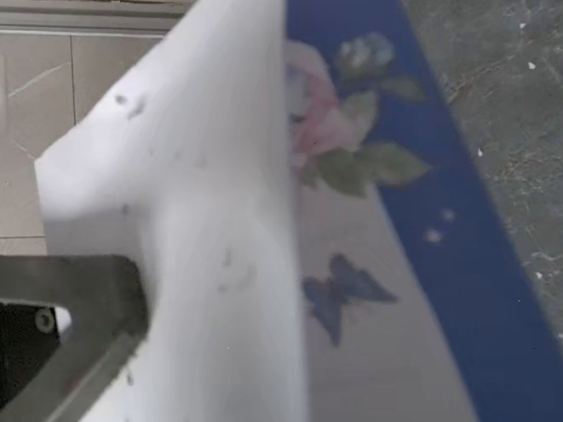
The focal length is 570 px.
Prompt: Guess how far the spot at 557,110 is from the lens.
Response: Roughly 41.5 centimetres.

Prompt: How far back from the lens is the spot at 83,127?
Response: 12.0 centimetres from the camera.

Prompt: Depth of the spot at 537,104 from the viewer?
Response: Maybe 42.3 centimetres.

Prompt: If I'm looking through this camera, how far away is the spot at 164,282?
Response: The spot at 164,282 sits about 10.2 centimetres away.

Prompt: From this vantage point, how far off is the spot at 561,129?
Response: Somewhere near 41.3 centimetres.

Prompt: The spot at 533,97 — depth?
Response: The camera is 42.4 centimetres from the spot at 533,97.

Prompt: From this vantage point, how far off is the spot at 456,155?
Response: 8.2 centimetres, roughly.

